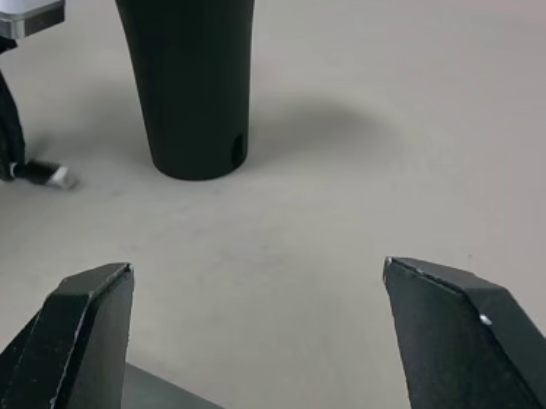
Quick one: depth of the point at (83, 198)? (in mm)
The point at (83, 198) sits about 303 mm away.
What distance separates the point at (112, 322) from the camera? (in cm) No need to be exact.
Maybe 8 cm.
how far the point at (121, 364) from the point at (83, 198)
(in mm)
Best guess: 230 mm.
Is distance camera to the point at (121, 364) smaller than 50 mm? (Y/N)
N
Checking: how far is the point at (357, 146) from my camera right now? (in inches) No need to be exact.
Close to 14 in.
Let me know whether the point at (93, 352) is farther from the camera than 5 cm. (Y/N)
Y
